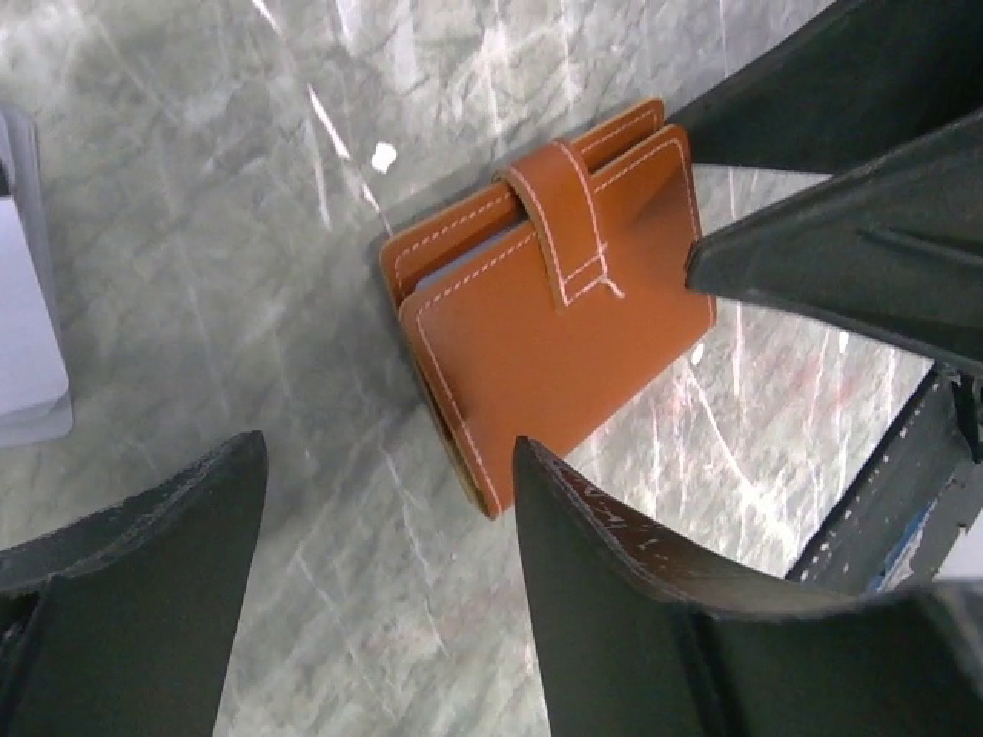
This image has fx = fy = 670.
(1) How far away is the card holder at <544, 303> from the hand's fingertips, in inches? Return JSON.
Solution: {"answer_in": 2.3}
